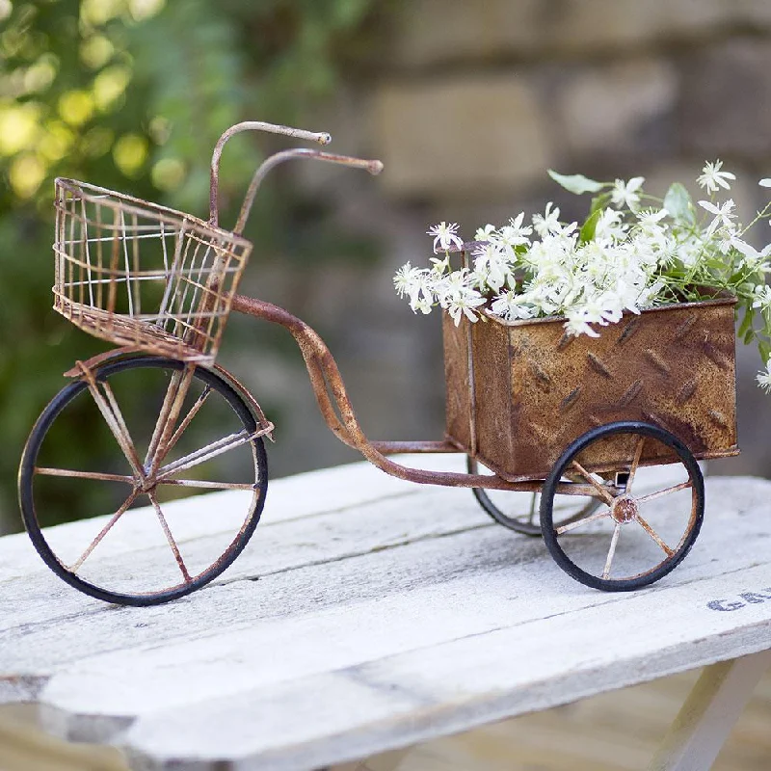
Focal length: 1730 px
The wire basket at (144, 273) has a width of 11.0 cm.
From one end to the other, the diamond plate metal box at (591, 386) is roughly 16.6 cm.
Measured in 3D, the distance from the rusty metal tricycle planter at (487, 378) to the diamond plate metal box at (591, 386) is 6.3 cm.
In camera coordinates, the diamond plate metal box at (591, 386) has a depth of 100.5 cm.
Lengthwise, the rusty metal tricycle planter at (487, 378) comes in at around 39.7 cm.
